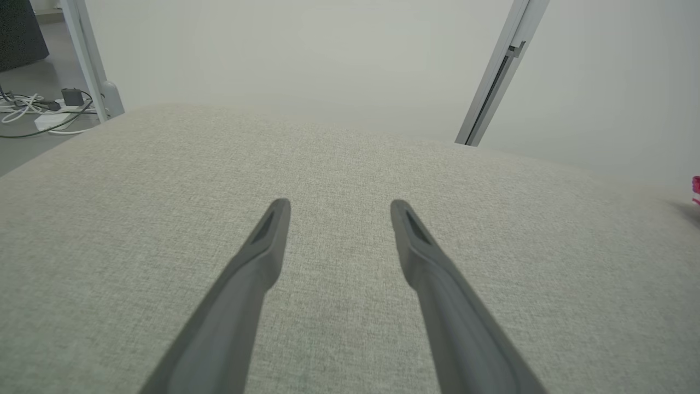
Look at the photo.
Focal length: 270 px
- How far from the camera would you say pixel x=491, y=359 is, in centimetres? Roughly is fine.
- 5 centimetres.
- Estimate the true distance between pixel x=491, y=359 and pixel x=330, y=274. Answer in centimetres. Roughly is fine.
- 14 centimetres.
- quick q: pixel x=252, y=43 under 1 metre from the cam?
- Yes.
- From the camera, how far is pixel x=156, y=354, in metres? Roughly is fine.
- 0.13 metres.
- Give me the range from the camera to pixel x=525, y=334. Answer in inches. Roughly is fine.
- 7 inches.
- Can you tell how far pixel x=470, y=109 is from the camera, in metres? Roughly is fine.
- 0.67 metres.
